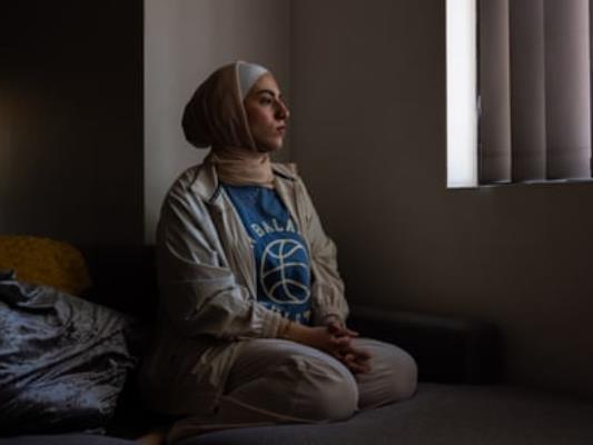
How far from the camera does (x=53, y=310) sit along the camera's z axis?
138 cm

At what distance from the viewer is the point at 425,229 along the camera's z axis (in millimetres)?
1898

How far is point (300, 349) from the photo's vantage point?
4.38 ft

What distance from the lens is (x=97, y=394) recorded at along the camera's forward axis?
130 cm

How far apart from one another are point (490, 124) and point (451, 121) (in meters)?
0.11

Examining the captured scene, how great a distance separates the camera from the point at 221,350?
1.40 meters

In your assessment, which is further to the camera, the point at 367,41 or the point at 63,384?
the point at 367,41

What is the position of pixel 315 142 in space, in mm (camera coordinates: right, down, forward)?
(66, -277, 2257)

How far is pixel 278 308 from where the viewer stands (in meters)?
1.56

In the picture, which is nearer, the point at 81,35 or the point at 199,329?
the point at 199,329

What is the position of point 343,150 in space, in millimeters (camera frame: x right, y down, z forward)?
(155, -239, 2154)

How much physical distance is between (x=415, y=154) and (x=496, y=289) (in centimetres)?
46

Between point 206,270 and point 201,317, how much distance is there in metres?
0.10

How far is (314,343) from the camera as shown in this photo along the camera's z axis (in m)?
1.45

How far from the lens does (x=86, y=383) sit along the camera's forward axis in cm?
131

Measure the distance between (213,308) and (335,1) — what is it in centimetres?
125

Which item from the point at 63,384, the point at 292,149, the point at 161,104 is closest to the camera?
the point at 63,384

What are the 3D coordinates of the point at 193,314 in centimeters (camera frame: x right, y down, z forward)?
(-23, 20, 141)

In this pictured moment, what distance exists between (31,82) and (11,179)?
377 mm

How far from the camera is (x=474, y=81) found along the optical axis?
6.14ft

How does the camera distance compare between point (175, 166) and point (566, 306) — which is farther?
point (175, 166)

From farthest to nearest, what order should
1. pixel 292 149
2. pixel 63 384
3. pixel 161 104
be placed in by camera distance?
pixel 292 149 > pixel 161 104 > pixel 63 384

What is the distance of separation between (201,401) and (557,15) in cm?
128
